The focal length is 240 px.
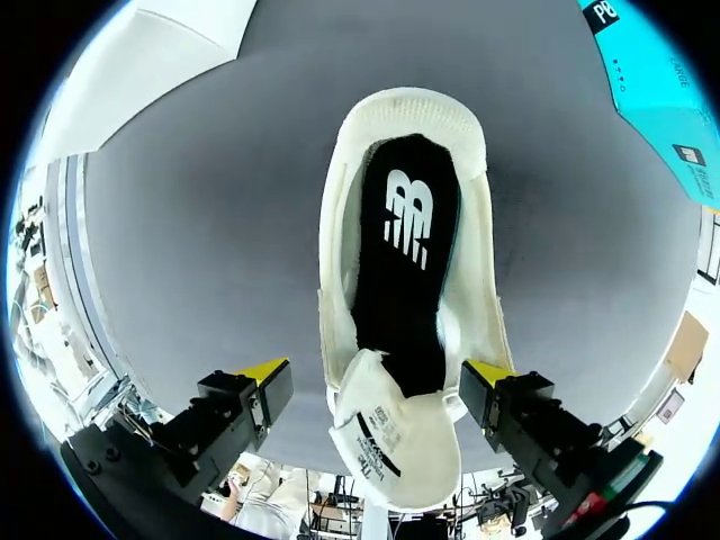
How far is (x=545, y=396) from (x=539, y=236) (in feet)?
0.521

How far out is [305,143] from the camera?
0.507 ft

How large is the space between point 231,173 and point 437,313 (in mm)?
201

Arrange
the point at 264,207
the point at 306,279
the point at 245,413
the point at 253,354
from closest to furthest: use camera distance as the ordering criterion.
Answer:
the point at 245,413 → the point at 264,207 → the point at 306,279 → the point at 253,354

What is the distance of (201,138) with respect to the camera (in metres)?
0.148

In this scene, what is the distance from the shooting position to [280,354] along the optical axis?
0.233 m

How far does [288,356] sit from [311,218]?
0.149m

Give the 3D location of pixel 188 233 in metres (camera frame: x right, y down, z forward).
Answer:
(-0.196, -0.045, 0.185)

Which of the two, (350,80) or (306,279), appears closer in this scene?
(350,80)

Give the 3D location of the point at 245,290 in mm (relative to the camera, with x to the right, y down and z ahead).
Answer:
(-128, 14, 205)

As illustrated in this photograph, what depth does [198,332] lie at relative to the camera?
0.770 ft

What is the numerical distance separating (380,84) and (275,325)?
0.235 m

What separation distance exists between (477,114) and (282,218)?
17.7 centimetres

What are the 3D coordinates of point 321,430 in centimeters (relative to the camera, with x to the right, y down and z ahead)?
(-8.2, 22.5, 28.8)

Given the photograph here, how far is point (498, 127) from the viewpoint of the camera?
141 millimetres

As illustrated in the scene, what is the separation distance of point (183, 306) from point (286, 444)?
295 mm

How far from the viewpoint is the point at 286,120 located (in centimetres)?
14.7

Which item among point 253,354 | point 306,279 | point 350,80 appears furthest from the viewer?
point 253,354

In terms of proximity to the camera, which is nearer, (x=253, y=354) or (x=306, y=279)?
(x=306, y=279)

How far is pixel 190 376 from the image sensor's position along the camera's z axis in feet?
0.913

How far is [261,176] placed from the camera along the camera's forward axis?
0.539 ft

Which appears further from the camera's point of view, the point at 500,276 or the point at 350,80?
the point at 500,276

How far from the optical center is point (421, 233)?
0.450 ft
